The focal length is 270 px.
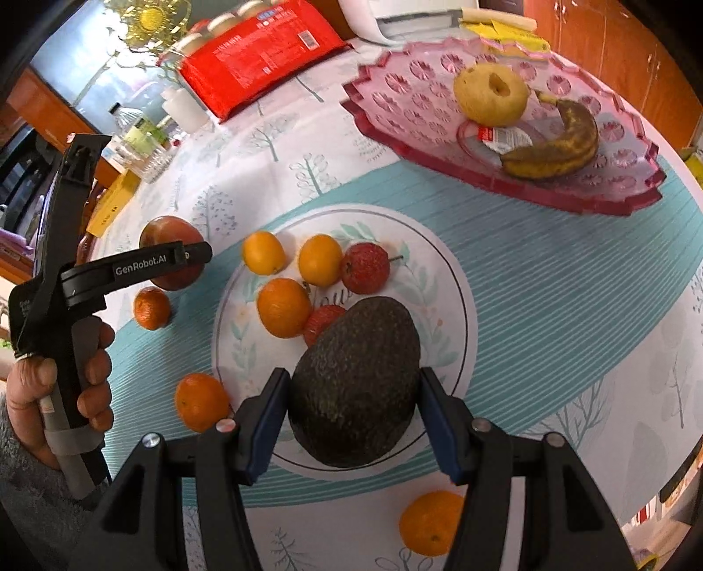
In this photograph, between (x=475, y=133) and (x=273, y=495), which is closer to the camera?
(x=273, y=495)

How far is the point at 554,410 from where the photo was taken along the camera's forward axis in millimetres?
120

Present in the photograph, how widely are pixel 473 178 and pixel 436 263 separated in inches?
2.85

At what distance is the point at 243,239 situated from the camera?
0.768 feet

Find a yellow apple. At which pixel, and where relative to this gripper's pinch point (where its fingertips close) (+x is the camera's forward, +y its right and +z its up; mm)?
(490, 93), offset (26, 118, 216)

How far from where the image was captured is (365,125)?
0.454ft

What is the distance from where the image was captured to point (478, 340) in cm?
14.9

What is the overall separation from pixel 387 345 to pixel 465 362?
69 mm

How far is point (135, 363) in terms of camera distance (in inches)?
9.31

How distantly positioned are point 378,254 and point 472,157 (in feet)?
0.439

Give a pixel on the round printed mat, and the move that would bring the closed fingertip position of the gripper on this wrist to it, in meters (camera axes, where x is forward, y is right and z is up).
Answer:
(444, 281), offset (0.038, 0.059, 0.050)

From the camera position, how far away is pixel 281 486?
0.498ft

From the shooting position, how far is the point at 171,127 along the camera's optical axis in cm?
40.0

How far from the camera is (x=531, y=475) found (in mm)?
60

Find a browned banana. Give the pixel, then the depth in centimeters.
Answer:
[558, 145], 13.2 centimeters

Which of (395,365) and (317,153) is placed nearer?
(395,365)

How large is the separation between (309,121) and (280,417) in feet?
1.061

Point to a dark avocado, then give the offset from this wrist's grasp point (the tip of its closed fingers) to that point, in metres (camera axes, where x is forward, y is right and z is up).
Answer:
(356, 382), offset (-0.032, 0.000, 0.007)

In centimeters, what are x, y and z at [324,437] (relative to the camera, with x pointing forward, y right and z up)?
(9.5, -1.1, -5.3)

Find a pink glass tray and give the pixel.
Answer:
(395, 105)

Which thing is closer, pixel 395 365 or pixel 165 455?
pixel 165 455

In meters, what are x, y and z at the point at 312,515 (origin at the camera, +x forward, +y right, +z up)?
(0.139, -0.027, -0.145)
